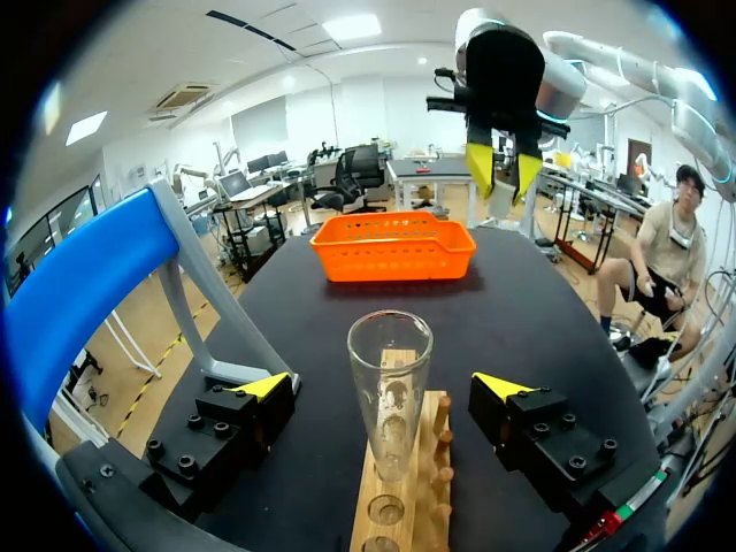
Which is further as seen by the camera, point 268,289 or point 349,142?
point 349,142

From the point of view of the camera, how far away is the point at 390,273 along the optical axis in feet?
1.45

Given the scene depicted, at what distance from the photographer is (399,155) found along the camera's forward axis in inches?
175.02

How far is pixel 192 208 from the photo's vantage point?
2.33 m

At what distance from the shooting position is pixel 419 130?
4128mm

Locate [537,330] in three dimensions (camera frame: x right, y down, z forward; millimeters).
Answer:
(241, 65, 313)

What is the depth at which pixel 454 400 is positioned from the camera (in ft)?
0.81

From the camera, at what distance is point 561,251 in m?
2.04

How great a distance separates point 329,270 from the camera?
1.474 ft

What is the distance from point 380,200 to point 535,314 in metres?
3.75

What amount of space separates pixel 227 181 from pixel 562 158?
4.99 metres

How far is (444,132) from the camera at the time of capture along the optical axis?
4127mm

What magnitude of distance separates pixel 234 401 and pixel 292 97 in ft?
19.37

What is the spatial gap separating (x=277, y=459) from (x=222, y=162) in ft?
10.41

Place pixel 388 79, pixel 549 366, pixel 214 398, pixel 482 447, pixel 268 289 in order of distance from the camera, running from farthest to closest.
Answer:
1. pixel 388 79
2. pixel 268 289
3. pixel 549 366
4. pixel 482 447
5. pixel 214 398

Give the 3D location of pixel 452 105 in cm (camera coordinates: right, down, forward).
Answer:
(6.5, -16.3, 16.5)

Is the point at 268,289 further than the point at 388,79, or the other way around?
the point at 388,79

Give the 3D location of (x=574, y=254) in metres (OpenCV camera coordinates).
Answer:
(1.988, -0.340, 1.892)

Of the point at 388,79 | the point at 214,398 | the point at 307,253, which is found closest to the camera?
the point at 214,398

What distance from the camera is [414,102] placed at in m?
3.80

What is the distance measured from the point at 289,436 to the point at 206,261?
0.656 feet

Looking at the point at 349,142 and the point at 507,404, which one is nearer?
the point at 507,404

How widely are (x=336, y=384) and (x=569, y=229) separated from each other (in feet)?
12.12
